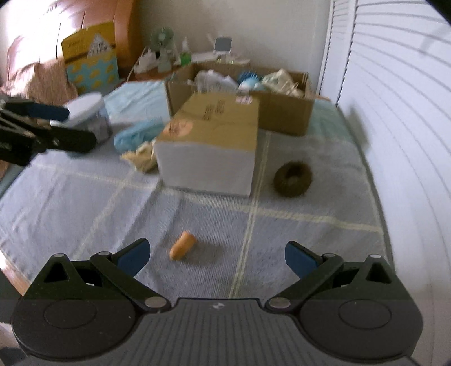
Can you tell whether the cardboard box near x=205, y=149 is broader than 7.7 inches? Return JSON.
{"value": false}
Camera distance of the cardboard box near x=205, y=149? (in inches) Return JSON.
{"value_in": 7.2}
